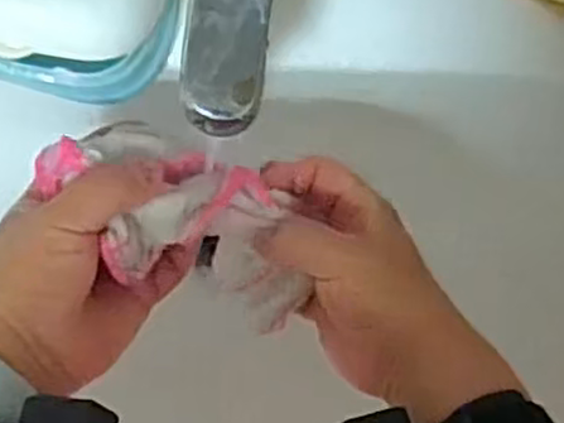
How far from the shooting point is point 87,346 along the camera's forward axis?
1.289 feet

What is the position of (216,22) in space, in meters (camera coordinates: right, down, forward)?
(-0.026, -0.075, 0.362)

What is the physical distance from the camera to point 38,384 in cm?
36.9

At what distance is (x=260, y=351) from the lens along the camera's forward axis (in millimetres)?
578

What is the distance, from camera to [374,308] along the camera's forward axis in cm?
40.0

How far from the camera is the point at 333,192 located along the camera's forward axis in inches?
17.64

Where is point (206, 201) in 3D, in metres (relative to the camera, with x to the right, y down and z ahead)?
(-0.036, -0.004, 0.425)

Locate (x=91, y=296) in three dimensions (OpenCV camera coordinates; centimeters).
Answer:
(-8.7, 4.0, 40.0)

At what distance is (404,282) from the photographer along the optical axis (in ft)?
1.353

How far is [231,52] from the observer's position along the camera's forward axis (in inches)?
14.25

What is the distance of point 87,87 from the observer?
445 millimetres

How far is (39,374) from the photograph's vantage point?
0.370 m
